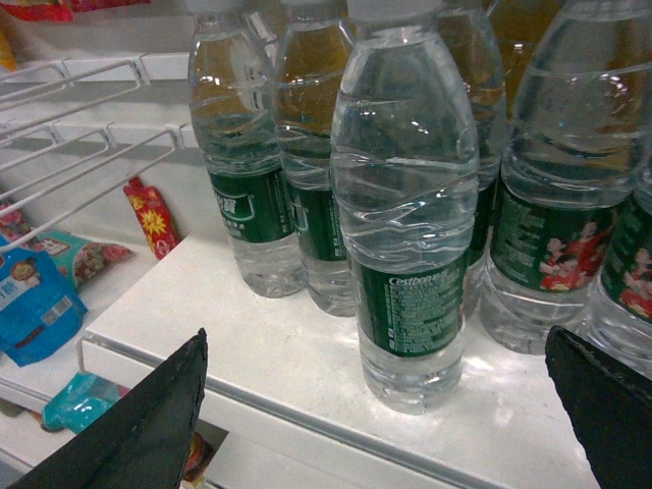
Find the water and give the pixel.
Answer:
[408, 204]

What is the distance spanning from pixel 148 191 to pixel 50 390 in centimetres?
35.5

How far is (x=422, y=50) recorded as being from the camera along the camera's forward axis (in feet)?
0.46

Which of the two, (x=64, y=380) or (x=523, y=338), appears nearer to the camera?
(x=523, y=338)

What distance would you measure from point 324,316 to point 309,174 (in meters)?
0.13

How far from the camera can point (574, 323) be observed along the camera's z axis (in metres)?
0.24

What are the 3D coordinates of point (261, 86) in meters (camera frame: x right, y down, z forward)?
(-0.043, -0.100, 0.242)

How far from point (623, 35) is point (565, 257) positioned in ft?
0.33

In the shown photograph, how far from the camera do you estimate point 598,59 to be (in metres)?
0.17

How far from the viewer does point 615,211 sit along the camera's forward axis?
0.637 ft

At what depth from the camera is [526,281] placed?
228mm

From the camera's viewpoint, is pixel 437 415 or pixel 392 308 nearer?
pixel 392 308

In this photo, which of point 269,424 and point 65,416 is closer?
point 269,424

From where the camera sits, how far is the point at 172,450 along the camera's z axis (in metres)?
0.08

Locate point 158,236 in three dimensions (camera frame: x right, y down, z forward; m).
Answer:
(-0.336, -0.032, 0.778)

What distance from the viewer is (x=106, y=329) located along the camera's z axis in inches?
13.45

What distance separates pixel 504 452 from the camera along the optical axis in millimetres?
223

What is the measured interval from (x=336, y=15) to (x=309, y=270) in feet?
0.55
